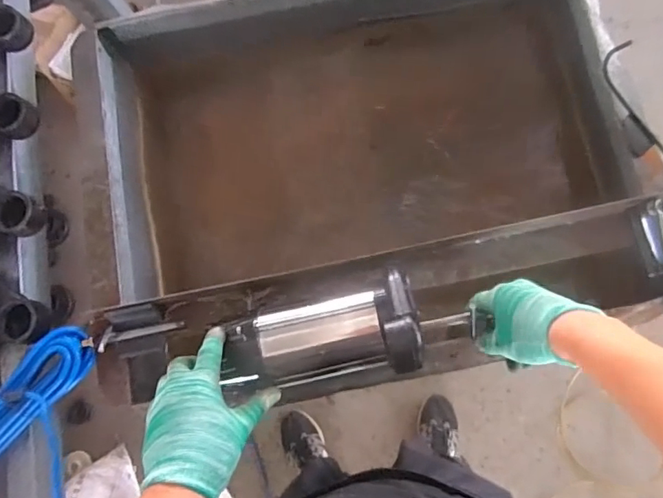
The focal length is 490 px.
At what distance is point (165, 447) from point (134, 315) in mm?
237

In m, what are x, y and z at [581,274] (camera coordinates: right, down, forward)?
(0.391, 0.041, 0.721)

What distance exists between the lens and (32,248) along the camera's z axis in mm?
715

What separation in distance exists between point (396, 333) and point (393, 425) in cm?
95.1

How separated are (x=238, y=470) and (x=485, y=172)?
1.05 m

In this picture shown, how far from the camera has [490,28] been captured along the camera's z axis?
78.7 centimetres

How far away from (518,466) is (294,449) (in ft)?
1.96

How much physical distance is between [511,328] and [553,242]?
19.3 centimetres

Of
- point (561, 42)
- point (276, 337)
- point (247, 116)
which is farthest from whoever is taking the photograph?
point (247, 116)

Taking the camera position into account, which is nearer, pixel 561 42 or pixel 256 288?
pixel 256 288

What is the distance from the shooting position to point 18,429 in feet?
2.04

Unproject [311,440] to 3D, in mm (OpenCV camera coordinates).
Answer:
(-49, 511, 1268)

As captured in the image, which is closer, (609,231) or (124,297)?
(609,231)

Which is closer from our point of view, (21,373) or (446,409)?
(21,373)

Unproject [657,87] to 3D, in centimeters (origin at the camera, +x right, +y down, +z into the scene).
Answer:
(98.4, -48.2, 141.0)

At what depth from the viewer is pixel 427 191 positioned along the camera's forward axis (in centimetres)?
77.2

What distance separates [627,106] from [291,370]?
54.4 centimetres

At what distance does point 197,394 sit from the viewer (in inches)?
18.04

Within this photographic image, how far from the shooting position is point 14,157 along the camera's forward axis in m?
0.73

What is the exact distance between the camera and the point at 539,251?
1.962 feet

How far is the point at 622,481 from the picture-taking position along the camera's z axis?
1141mm

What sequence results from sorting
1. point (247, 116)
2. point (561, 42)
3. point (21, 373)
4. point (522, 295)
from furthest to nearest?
point (247, 116)
point (561, 42)
point (21, 373)
point (522, 295)

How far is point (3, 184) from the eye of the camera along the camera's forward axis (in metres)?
0.70
